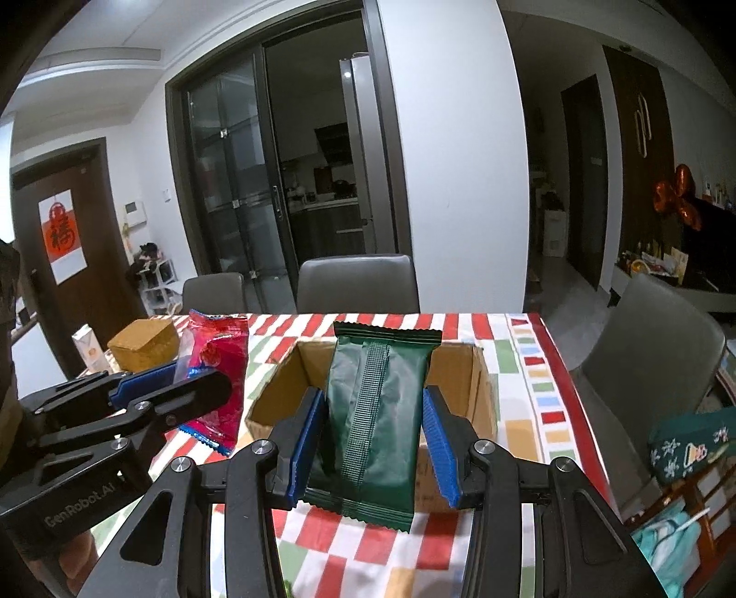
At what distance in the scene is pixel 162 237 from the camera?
173.8 cm

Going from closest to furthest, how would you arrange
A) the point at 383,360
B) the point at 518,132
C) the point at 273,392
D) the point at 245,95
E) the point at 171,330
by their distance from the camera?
the point at 383,360, the point at 273,392, the point at 171,330, the point at 518,132, the point at 245,95

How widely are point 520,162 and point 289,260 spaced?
1405 mm

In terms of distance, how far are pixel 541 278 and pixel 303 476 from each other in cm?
298.4

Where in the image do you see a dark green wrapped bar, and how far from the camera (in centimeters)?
(377, 414), 11.4 centimeters

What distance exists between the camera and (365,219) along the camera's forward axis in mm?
1625

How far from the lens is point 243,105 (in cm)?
124.6

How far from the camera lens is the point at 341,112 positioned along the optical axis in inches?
110.06

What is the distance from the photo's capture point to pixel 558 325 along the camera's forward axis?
175.9 cm

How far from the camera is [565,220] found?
2.649 metres

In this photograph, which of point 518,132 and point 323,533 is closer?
point 323,533

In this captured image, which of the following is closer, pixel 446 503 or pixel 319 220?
pixel 446 503

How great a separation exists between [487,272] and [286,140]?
3243 millimetres

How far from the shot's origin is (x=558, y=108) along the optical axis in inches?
80.98

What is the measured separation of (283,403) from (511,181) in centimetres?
130.6

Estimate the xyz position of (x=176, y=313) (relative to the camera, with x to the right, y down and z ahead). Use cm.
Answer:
(-143.5, -2.9, 173.4)

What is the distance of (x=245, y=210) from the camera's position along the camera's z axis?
1619mm

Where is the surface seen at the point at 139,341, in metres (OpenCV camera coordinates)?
(-0.629, 0.065, 0.575)
